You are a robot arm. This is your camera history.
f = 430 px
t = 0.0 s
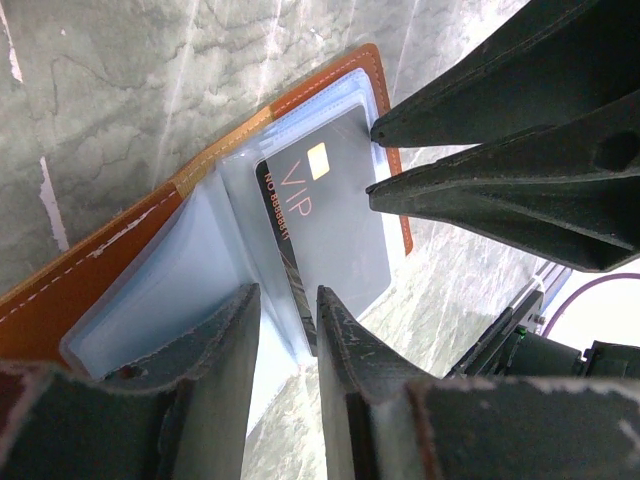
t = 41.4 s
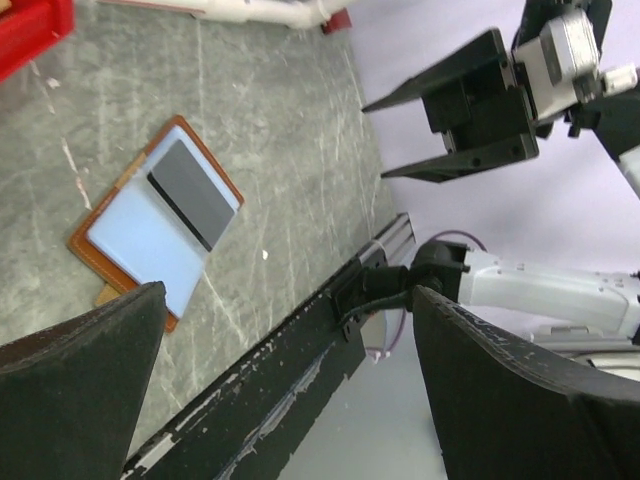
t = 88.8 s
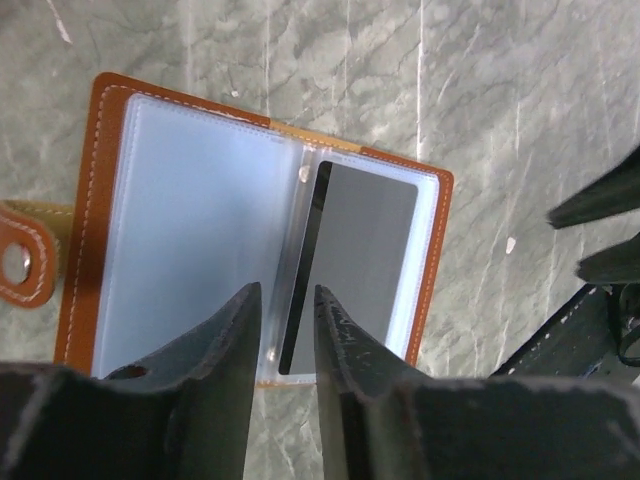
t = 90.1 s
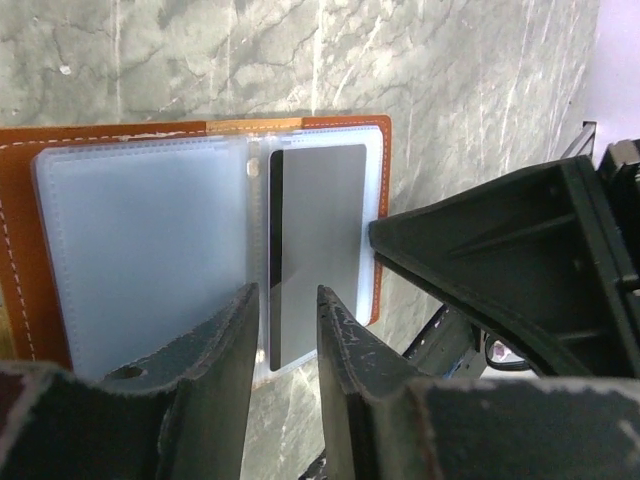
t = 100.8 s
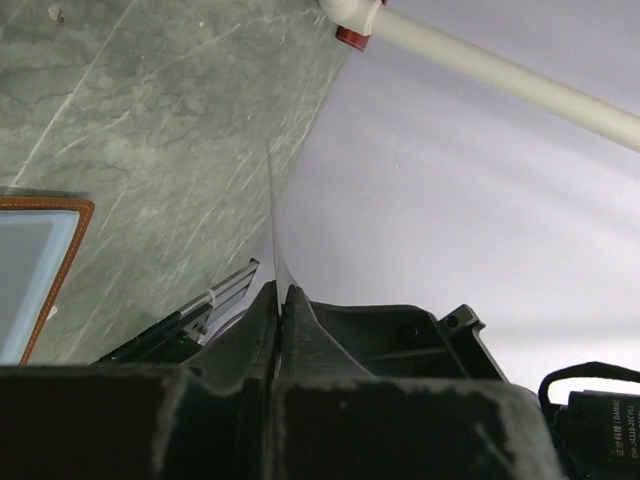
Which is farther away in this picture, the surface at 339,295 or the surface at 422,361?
The farther one is the surface at 339,295.

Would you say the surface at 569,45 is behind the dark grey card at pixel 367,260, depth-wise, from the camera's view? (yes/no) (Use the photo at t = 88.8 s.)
Yes.

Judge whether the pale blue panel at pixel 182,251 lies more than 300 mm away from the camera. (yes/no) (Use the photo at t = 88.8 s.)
No.

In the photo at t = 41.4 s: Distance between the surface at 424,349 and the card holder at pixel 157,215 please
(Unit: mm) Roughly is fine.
About 256 mm.

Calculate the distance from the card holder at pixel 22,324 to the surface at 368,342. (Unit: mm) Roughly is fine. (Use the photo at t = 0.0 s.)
Looks like 80 mm.

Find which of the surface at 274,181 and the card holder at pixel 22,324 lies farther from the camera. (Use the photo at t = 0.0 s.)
It would be the surface at 274,181.

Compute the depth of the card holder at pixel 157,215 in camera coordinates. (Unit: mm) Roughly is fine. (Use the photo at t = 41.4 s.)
Around 328 mm.

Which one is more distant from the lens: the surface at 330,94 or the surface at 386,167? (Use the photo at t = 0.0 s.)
It would be the surface at 386,167.

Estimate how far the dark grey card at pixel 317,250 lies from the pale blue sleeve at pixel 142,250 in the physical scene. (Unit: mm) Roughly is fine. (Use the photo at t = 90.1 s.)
That's roughly 76 mm.

